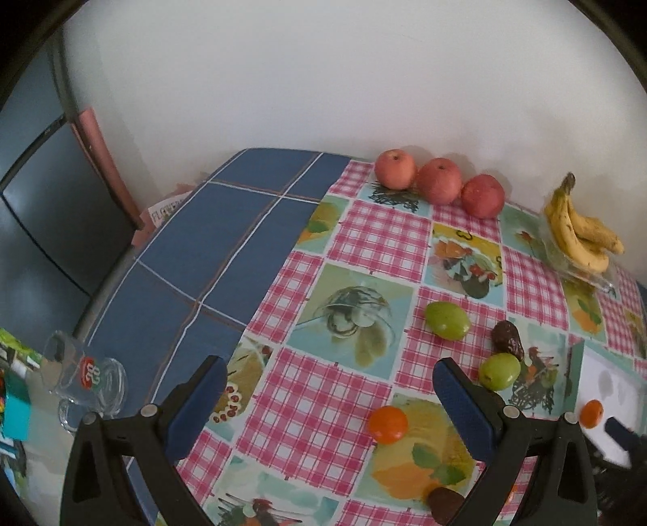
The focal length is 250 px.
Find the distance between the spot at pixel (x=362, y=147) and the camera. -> The depth is 43.6 centimetres.
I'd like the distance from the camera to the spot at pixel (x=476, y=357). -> Approximately 23.5 centimetres.
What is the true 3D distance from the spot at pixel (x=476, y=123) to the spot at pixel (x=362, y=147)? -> 22.9 centimetres
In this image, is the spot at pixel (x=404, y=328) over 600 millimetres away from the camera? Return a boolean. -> False
